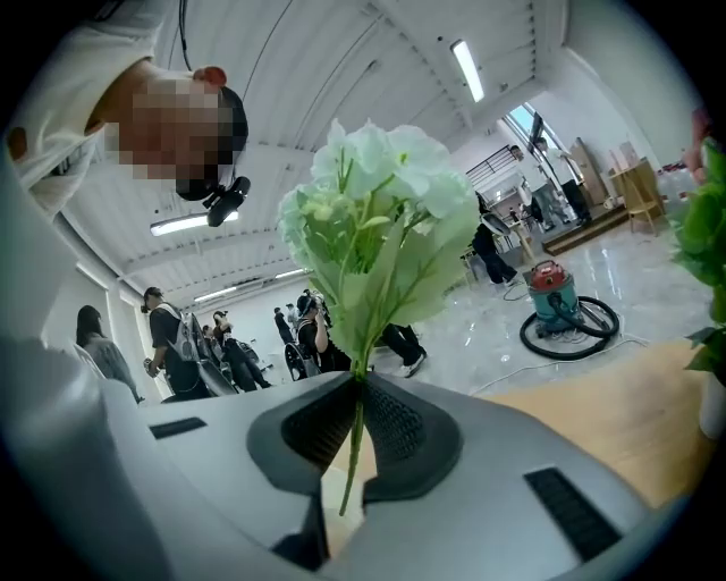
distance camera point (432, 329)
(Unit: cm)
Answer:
The depth is 215.3 cm.
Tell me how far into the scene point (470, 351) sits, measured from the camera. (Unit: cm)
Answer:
Point (470, 351) sits about 125.3 cm away.
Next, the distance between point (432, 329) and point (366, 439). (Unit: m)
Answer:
They're about 2.014 m apart.
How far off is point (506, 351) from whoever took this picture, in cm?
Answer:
Maybe 97.3 cm.
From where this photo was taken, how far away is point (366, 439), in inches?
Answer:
I'd estimate 14.6 in.
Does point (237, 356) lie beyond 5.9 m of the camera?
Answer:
No.
